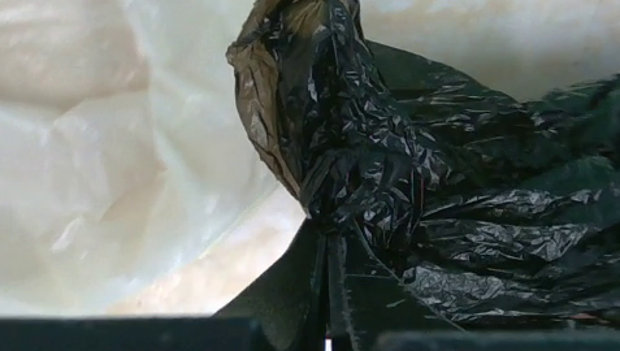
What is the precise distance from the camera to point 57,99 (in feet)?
0.68

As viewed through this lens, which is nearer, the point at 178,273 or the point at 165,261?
the point at 165,261

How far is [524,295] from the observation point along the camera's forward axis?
0.603 feet

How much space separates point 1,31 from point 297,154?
13.8 cm

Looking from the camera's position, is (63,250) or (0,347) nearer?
(0,347)

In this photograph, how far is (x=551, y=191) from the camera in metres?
0.19

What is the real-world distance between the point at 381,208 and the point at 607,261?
104 millimetres

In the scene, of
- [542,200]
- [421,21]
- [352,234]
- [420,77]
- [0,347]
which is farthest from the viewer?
[421,21]

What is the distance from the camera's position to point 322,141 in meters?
0.13

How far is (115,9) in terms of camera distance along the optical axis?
208 mm

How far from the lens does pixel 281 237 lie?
244mm

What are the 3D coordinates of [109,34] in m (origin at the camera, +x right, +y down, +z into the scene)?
(-0.074, -0.053, 0.209)

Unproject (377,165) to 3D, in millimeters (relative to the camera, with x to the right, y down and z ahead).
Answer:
(16, -2, 133)

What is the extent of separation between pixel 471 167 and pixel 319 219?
86 millimetres

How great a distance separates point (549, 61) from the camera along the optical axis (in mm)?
268

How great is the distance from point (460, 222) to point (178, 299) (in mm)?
127

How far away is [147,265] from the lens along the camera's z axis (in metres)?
0.21

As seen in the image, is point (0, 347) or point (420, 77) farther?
point (420, 77)

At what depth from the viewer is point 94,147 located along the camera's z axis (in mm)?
202

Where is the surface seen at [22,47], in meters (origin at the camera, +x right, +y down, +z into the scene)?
(-0.104, -0.046, 0.204)

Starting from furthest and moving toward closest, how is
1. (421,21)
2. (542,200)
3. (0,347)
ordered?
1. (421,21)
2. (542,200)
3. (0,347)

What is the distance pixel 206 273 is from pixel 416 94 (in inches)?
4.56

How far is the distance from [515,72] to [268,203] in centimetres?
13.4
